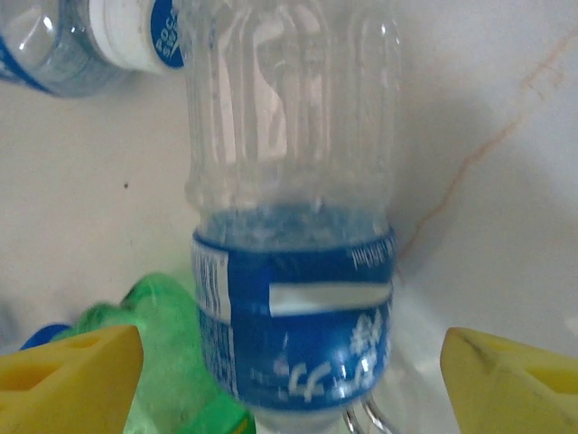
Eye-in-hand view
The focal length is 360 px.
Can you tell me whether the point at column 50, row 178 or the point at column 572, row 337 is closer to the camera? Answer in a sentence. In the comparison between the point at column 50, row 178 and the point at column 572, row 337, the closer to the camera is the point at column 572, row 337.
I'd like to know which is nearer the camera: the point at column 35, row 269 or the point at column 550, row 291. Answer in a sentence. Between the point at column 550, row 291 and the point at column 35, row 269, the nearer to the camera turns out to be the point at column 550, row 291.
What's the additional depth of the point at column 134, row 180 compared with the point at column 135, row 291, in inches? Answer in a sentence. The point at column 134, row 180 is farther from the camera than the point at column 135, row 291 by 1.5in.
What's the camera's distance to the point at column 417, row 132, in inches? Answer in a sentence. The point at column 417, row 132 appears at a camera distance of 4.8in.
